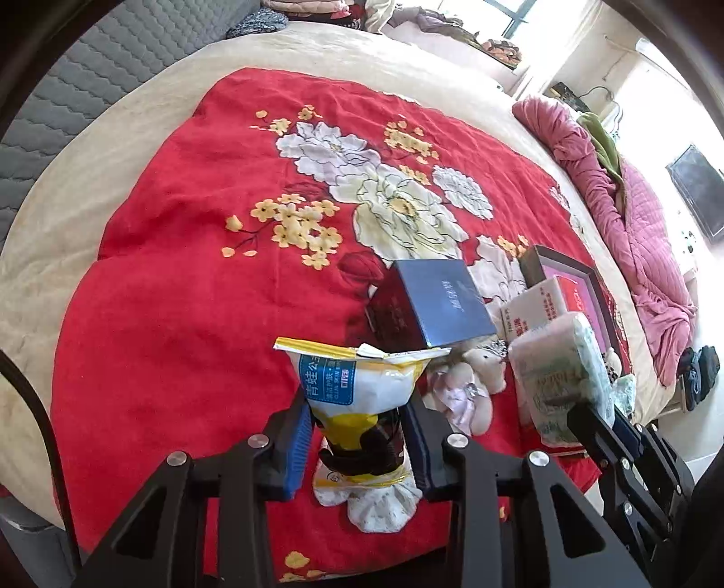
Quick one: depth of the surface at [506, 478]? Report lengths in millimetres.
63 millimetres
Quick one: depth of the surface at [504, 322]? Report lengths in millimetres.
286 millimetres
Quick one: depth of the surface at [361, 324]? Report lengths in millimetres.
243 millimetres
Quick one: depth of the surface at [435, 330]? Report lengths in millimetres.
188 millimetres
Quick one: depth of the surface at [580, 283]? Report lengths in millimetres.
399 millimetres
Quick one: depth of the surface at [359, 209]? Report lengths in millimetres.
282 millimetres
